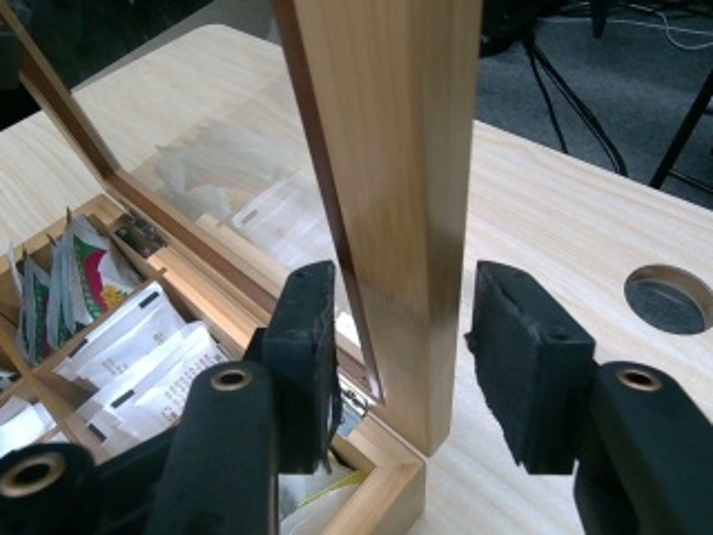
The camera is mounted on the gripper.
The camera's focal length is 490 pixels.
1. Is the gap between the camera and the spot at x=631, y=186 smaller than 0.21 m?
nope
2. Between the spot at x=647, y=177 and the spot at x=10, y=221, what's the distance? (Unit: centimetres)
130.2 cm
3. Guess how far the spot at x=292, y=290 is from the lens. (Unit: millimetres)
89 mm
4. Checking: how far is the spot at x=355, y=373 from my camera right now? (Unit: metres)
0.175 m
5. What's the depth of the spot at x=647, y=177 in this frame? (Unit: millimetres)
1194 mm
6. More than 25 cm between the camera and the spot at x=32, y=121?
yep
